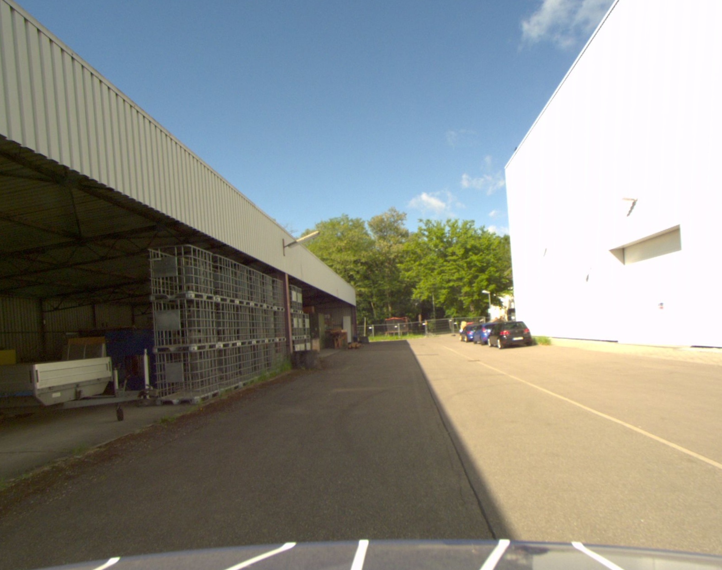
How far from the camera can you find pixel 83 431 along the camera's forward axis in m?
7.33

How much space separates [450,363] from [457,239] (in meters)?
38.2

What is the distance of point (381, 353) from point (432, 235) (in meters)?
33.6

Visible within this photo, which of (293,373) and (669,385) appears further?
(293,373)

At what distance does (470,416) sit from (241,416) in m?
4.54

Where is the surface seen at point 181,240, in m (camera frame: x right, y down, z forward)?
(-6.48, -1.55, 15.43)

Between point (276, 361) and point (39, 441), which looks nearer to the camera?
point (39, 441)

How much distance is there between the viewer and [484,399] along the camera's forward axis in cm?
901

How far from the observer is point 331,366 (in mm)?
17933

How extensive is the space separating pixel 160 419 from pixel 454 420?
5.70 meters

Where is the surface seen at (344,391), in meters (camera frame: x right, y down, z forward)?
(-0.42, 2.85, 10.86)

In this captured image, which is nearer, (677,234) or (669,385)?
(669,385)

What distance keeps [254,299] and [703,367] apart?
13.1 m

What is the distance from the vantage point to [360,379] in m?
13.2

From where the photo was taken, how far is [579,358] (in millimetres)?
15459

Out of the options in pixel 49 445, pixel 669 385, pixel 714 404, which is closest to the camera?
pixel 49 445

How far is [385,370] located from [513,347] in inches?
458

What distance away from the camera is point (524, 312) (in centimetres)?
3341

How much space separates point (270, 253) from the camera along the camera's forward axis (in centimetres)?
1490

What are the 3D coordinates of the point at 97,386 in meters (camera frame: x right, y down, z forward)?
(-5.16, 2.00, 8.04)

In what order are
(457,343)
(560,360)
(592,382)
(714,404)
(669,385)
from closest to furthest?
(714,404) → (669,385) → (592,382) → (560,360) → (457,343)

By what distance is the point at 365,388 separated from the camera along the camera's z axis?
11120 mm

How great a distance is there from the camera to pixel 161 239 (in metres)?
15.0
